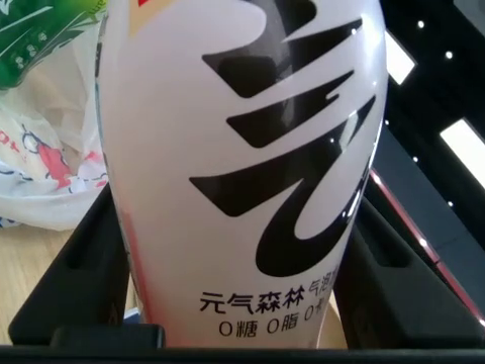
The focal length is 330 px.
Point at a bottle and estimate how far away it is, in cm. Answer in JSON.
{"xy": [245, 81], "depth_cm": 5.4}
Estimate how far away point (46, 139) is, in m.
0.337
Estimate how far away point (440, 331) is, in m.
0.064
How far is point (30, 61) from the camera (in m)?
0.272
